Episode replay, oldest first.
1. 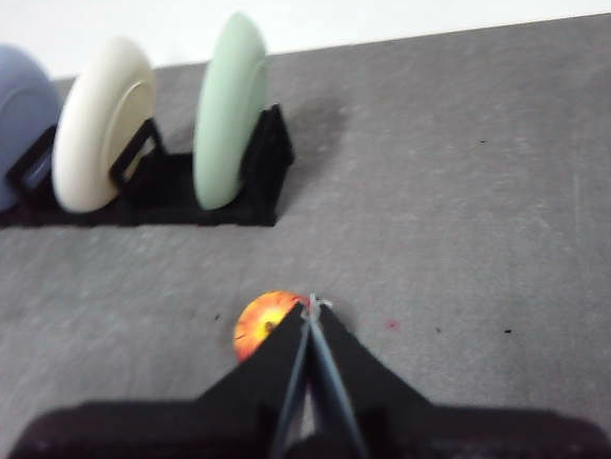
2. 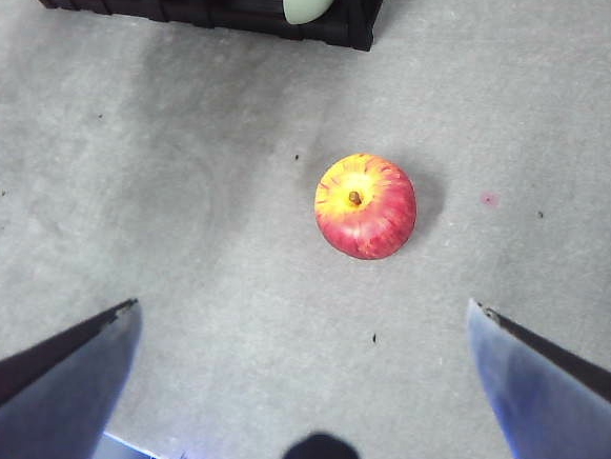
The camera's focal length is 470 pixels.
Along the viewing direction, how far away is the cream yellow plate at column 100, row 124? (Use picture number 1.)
It's roughly 17.6 inches from the lens.
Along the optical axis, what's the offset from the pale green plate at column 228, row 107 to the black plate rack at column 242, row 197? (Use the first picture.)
Roughly 4.2 inches.
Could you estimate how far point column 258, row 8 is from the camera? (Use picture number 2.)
Roughly 17.6 inches.
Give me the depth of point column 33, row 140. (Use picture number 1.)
Maybe 22.5 inches.
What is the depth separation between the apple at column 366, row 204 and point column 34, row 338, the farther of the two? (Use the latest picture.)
I'd say 3.9 inches.
